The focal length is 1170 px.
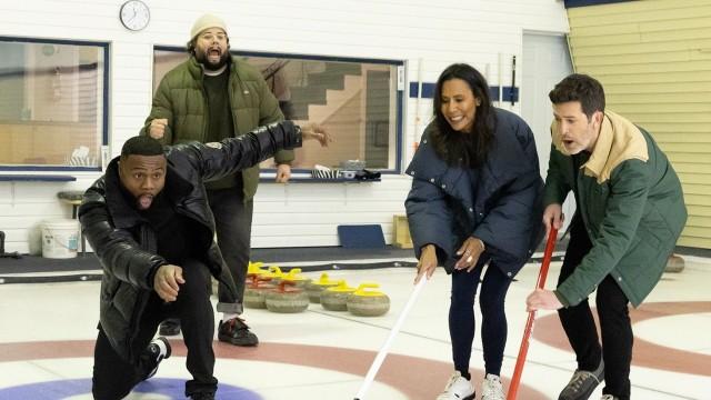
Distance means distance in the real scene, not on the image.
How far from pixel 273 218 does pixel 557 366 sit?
666 centimetres

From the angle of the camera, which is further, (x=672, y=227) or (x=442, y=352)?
(x=442, y=352)

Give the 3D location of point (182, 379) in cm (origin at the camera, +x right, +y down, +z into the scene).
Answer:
(-74, 77, 501)

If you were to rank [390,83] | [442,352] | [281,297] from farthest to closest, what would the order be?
1. [390,83]
2. [281,297]
3. [442,352]

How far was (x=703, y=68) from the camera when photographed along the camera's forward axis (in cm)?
1173

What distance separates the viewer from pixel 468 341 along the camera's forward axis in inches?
180

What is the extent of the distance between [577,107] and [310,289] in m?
3.85

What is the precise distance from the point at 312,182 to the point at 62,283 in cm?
390

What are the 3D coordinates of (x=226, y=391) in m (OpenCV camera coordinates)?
(-0.53, 0.78, 4.77)

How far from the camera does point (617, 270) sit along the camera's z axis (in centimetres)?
418

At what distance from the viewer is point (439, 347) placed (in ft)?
19.7

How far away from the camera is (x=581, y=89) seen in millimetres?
4039

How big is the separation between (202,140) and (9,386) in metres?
1.71

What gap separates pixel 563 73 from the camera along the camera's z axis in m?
13.7

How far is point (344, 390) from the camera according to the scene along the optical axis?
4855 millimetres

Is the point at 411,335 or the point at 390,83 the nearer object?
the point at 411,335

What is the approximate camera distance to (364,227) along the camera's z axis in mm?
12391

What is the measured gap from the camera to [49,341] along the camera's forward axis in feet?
19.7

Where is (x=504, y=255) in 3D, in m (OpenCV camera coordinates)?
(0.56, 0.21, 4.42)

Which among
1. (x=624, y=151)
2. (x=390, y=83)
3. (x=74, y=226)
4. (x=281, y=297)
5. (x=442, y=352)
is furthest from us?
(x=390, y=83)

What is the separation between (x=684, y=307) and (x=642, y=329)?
121cm

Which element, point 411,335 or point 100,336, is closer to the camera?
point 100,336

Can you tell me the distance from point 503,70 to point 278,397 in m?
8.87
